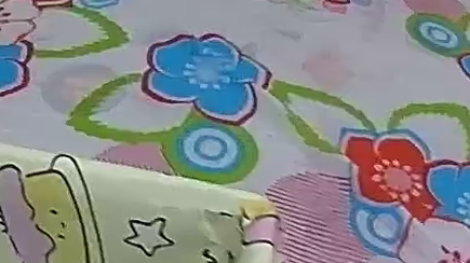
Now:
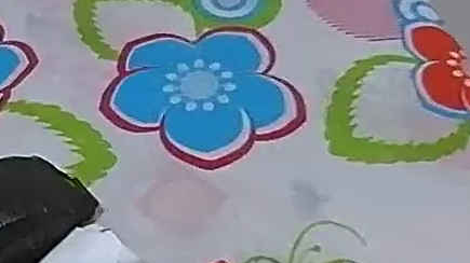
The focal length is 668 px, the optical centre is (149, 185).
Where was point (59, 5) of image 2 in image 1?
out of view
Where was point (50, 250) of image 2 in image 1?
out of view
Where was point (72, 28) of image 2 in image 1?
out of view
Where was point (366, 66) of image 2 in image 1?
out of view
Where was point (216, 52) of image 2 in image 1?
out of view
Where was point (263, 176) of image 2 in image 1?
out of view
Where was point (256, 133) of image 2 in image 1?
out of view
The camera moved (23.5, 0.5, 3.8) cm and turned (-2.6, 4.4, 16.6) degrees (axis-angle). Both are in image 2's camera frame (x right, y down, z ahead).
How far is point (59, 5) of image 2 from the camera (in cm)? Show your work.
In image 1: out of view, so can't triangulate
Estimated depth: about 31.9 cm
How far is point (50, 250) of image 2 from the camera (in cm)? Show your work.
In image 1: out of view, so can't triangulate
Estimated depth: about 20.6 cm
